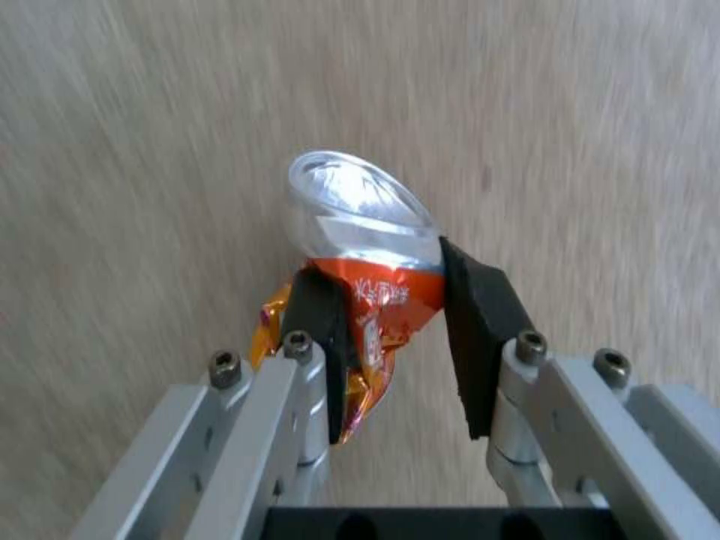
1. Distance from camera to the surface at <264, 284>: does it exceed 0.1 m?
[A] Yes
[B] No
[A]
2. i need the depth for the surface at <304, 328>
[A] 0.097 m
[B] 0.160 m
[A]
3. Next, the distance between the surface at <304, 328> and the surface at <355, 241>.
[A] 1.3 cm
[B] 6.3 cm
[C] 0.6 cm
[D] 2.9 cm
[D]
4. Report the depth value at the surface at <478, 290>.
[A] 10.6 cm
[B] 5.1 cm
[A]
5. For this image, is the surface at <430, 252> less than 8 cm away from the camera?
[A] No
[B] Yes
[A]
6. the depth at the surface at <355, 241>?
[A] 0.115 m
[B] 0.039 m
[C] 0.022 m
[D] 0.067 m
[A]
